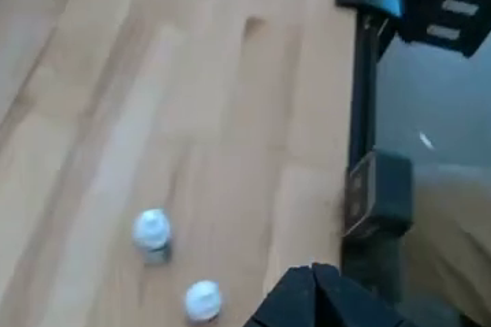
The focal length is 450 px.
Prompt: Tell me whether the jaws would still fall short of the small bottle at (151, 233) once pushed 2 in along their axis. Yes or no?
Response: yes

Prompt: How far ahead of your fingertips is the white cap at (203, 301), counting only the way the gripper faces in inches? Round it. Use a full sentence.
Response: The remaining forward travel before the fingers are even with the white cap at (203, 301) is 4 in.

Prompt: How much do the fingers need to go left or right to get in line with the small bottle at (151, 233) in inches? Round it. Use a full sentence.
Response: Centering the tool tip on the small bottle at (151, 233) calls for a sideways translation of 3 in to the left.

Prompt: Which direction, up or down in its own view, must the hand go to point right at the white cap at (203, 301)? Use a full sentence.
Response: In image space, the end effector points at the white cap at (203, 301) after moving down.

